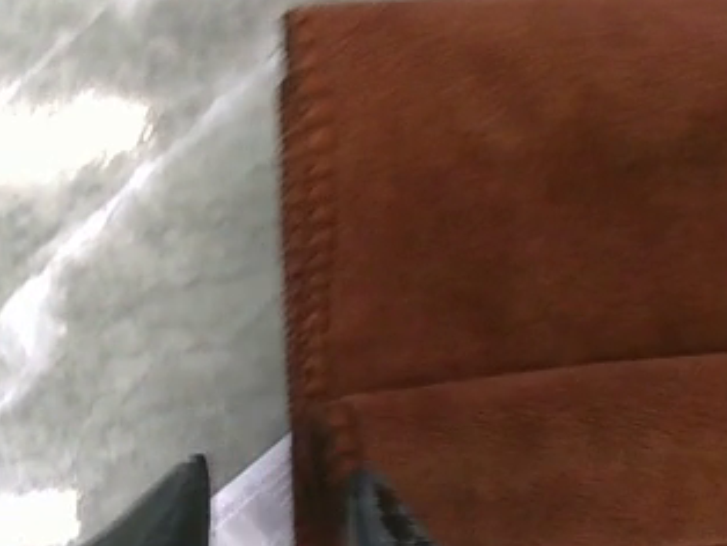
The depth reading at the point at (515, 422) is 187mm.
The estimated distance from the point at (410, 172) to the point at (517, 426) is 56mm.
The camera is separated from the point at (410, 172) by 185mm.
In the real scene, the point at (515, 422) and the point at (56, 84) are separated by 114mm, point to point.
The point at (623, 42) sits 190mm from the camera.
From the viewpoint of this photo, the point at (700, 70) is 192mm away.
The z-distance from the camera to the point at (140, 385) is 185mm.
